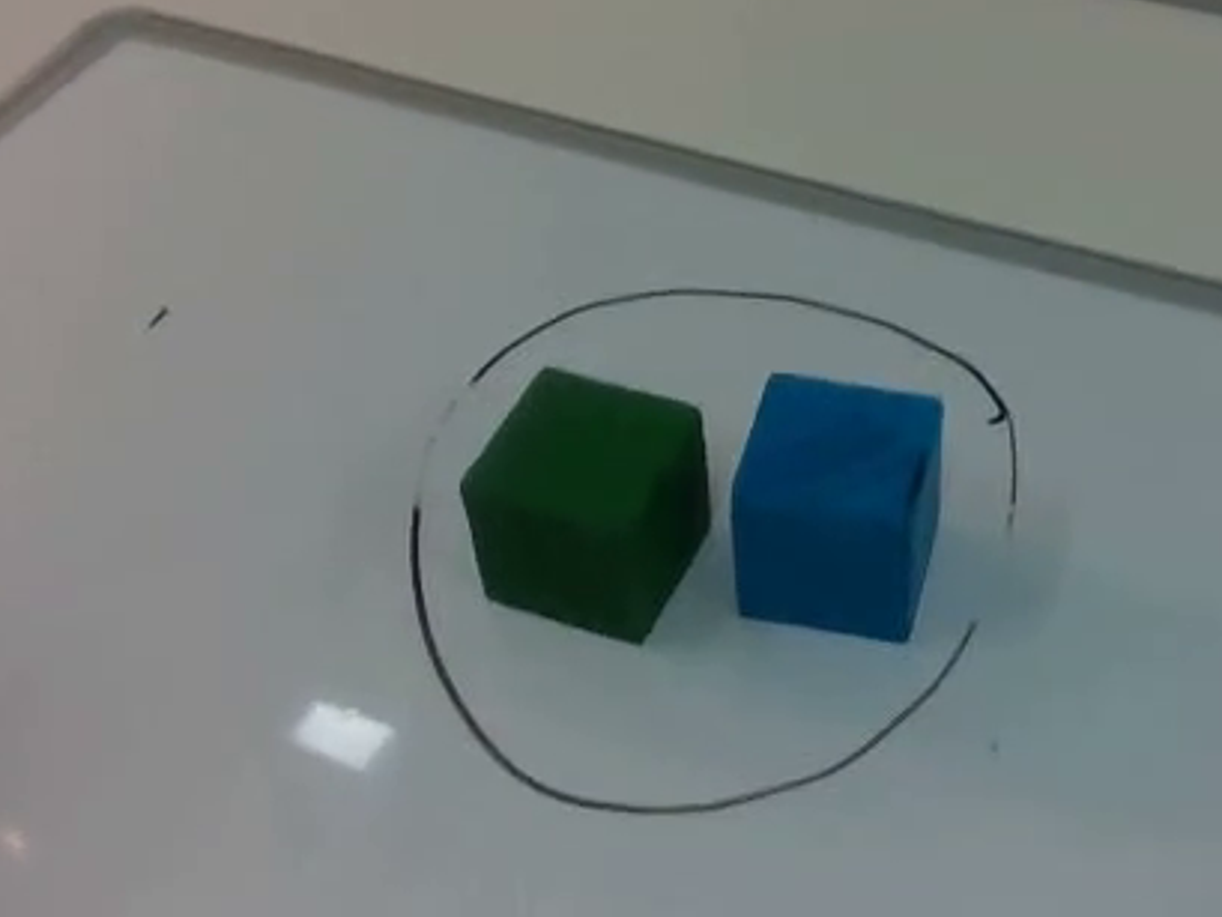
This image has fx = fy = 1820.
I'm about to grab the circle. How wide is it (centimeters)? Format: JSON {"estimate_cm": 17.0}
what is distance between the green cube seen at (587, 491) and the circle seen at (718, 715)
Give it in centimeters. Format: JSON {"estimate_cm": 6.9}
